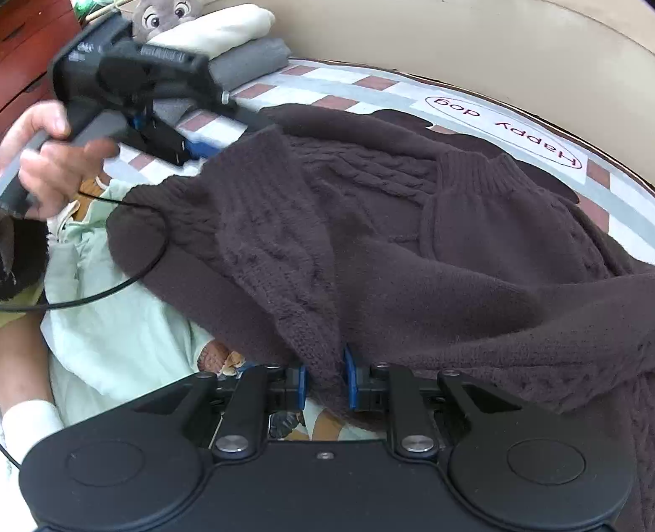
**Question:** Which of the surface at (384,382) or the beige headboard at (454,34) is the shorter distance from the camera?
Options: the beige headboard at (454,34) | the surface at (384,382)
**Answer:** the surface at (384,382)

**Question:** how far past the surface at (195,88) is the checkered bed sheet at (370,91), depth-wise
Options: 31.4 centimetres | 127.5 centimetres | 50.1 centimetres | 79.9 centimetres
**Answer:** 31.4 centimetres

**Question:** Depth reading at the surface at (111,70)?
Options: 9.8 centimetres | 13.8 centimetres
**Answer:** 13.8 centimetres

